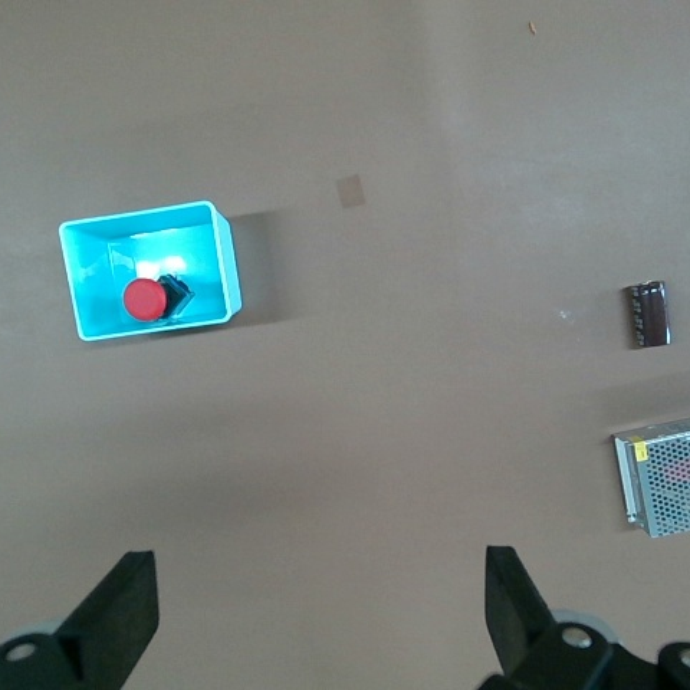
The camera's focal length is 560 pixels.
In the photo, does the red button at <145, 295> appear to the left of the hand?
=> Yes.
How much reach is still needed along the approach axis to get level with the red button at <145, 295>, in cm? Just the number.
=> 33.8
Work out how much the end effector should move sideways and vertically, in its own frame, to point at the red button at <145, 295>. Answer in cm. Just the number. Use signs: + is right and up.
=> -18.0, 8.3
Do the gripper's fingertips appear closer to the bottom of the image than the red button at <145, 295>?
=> Yes.
